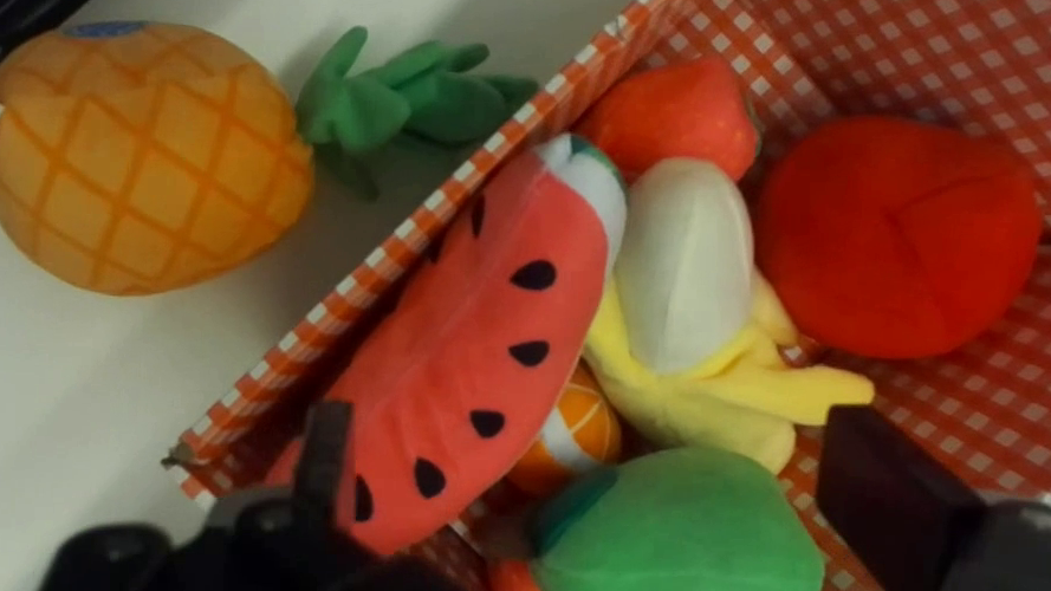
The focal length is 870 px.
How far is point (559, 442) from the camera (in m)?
0.285
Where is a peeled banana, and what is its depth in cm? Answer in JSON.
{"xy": [686, 260], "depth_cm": 23.8}
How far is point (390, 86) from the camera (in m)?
0.266
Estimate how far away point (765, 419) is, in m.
0.268
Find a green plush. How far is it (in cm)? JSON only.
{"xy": [686, 543], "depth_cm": 24.0}
